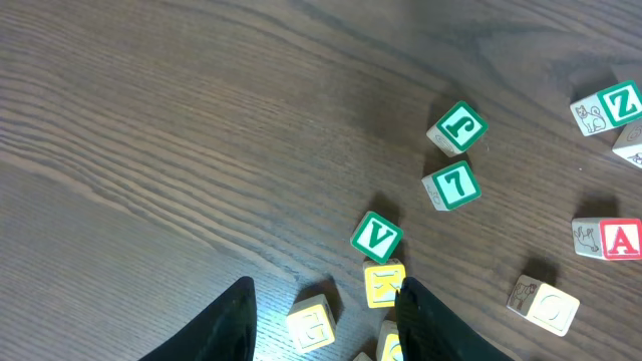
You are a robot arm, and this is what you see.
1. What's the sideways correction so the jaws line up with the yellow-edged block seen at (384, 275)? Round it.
5 cm right.
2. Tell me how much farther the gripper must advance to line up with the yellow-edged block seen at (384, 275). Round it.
12 cm.
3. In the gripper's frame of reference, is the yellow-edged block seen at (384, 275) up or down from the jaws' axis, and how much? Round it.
10 cm down.
